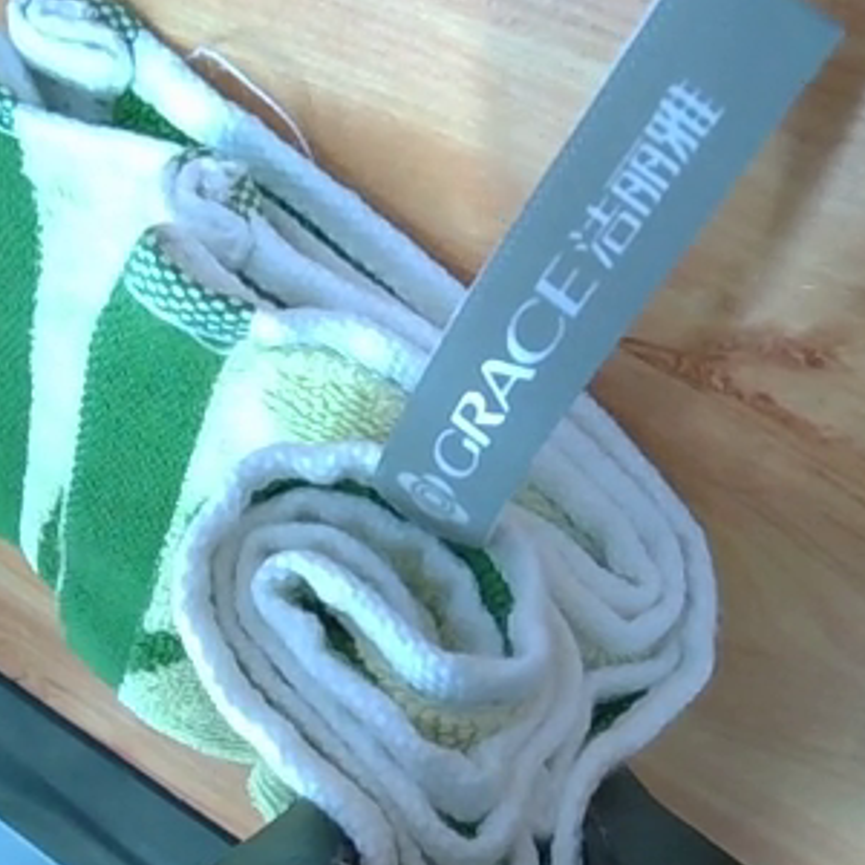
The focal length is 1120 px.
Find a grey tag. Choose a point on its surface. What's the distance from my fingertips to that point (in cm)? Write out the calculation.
Where the fingertips would meet: pixel (483, 739), depth ≈ 14.9 cm
Grey tag: pixel (730, 44), depth ≈ 8.4 cm
Ahead = object depth - fingertip depth = 8.4 - 14.9 = -6.5 cm
Right of the fingertips ≈ 1.9 cm
Down from the fingertips ≈ -6.1 cm
Distance = sqrt(ahead^2 + right^2 + down^2) = sqrt((-6.5)^2 + 1.9^2 + (-6.1)^2) = 9.1 cm
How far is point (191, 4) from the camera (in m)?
0.12
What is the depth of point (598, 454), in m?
0.12
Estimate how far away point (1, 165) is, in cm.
13.6
